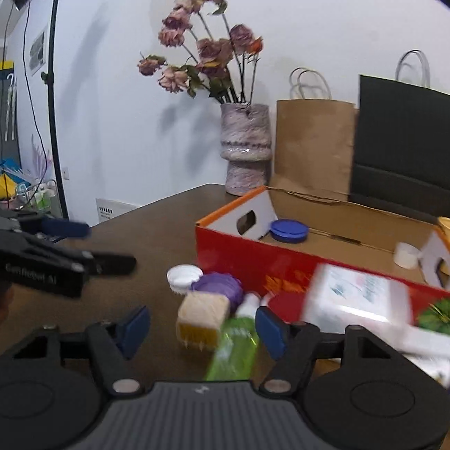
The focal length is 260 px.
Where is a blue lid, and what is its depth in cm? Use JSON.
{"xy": [289, 230], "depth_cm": 41.2}
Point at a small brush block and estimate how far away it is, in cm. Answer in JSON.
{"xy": [202, 317], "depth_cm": 21.3}
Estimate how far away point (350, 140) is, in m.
0.458
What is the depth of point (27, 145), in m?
1.761
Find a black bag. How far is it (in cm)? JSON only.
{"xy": [406, 152], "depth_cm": 36.0}
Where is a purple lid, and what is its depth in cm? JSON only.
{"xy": [220, 285], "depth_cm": 26.6}
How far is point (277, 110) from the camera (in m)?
0.566
